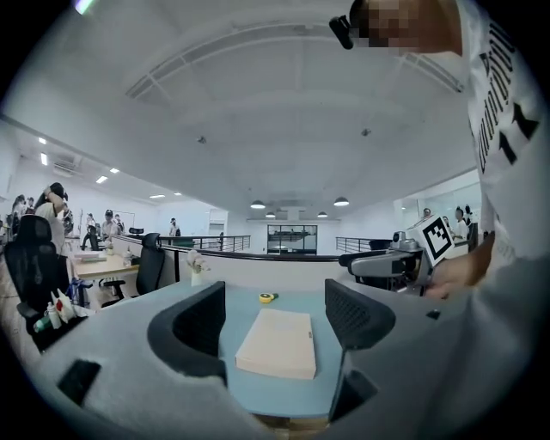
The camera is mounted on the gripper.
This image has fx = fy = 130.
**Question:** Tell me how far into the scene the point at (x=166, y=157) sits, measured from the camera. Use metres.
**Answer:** 2.31

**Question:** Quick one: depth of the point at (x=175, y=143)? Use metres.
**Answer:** 2.40

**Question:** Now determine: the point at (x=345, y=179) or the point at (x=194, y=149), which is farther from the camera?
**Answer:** point at (x=345, y=179)

